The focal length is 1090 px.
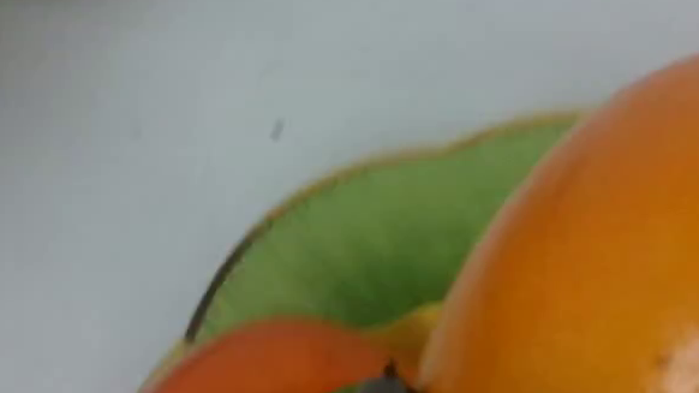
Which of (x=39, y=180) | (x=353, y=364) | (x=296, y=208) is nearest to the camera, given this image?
(x=353, y=364)

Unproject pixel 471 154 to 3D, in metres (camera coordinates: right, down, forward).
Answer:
(0.037, -0.013, 0.335)

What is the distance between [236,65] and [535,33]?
11.1 cm

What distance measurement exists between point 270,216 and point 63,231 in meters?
0.087

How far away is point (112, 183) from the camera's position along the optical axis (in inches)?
14.95

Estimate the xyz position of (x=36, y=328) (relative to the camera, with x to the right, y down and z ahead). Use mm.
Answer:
(-102, 43, 352)

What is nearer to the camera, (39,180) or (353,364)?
(353,364)

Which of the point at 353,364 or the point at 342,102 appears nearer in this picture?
the point at 353,364

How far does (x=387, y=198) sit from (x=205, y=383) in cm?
8.6

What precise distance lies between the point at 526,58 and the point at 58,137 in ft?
0.567

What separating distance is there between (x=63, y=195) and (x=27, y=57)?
66 mm

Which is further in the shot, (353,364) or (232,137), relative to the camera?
(232,137)

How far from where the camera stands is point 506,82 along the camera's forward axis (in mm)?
396

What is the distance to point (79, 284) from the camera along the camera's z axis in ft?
1.180

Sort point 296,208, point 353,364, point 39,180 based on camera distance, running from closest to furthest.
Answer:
point 353,364 → point 296,208 → point 39,180

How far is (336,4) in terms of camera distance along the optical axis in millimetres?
417

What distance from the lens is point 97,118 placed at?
0.394 m

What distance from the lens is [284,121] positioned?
1.279 ft

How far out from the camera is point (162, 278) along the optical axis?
359 millimetres

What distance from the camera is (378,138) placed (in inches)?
15.15

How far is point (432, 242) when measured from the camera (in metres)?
0.328

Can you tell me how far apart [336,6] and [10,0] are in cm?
12.9

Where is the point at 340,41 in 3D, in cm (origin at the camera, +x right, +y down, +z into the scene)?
(-0.3, -5.8, 40.8)
